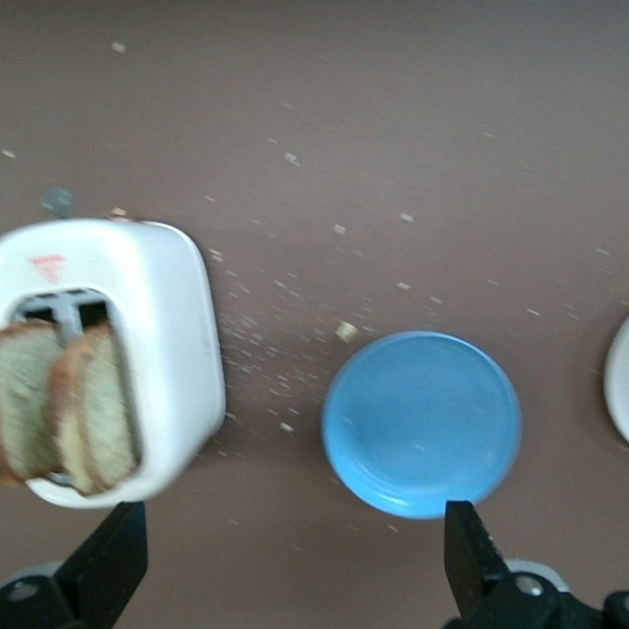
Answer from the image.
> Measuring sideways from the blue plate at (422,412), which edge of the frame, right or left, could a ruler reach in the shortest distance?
right
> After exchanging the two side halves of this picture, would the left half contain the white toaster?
no
